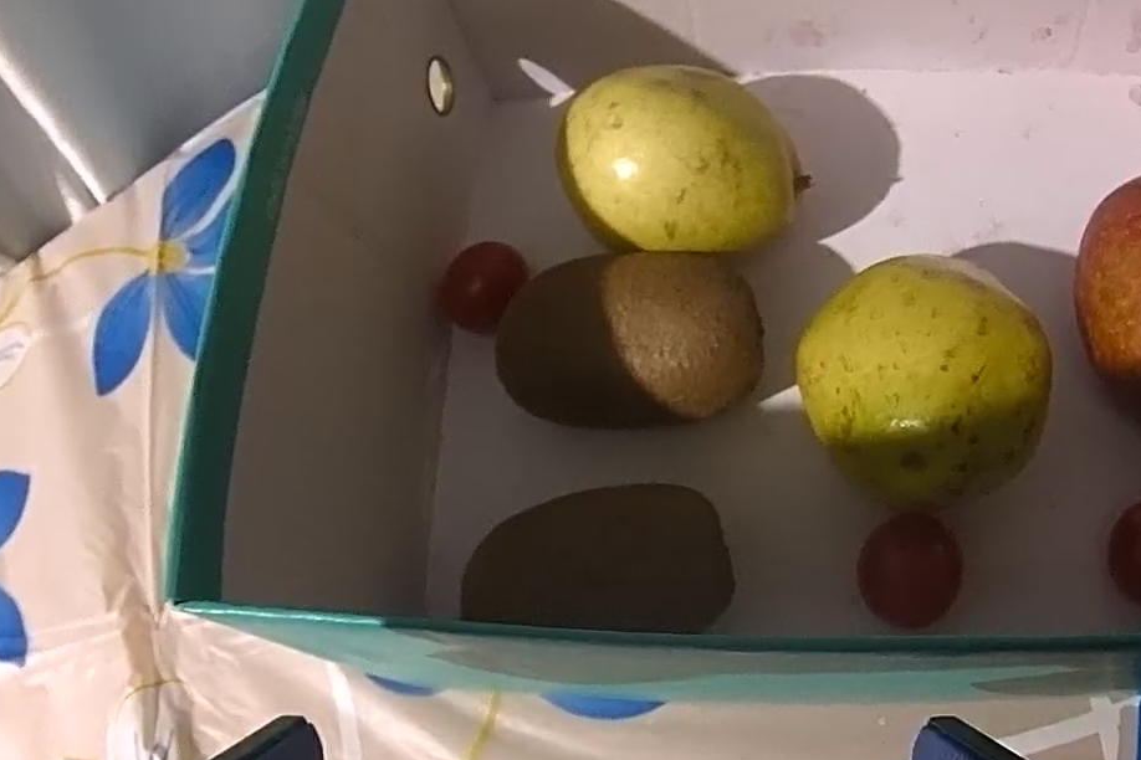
<question>Claim one: the small red fruit near column 911, row 563 is longer than the yellow-green fruit near column 925, row 373. Claim two: the small red fruit near column 911, row 563 is shorter than the yellow-green fruit near column 925, row 373. Which one can be rejected, claim one or claim two?</question>
<answer>claim one</answer>
<question>Which would hide a larger part of the camera image when carried close to the lens, the small red fruit near column 911, row 563 or the yellow-green fruit near column 925, row 373?</question>
<answer>the yellow-green fruit</answer>
<question>In a pixel editor, which arrow, left or right, would you hold to drag a marker placed on the kiwi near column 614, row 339 over to the small red fruit near column 911, row 563?</question>
<answer>right</answer>
<question>If the small red fruit near column 911, row 563 were knocked directly away from the kiwi, would it slide toward the right or left edge of the picture?</question>
<answer>right</answer>
<question>With scissors working down from the picture's top, which of the small red fruit near column 911, row 563 or the kiwi do they reach first?</question>
<answer>the kiwi</answer>
<question>If this photo were turned upside down, which would then appear lower in it: the yellow-green fruit near column 925, row 373 or the small red fruit near column 911, row 563?</question>
<answer>the yellow-green fruit</answer>
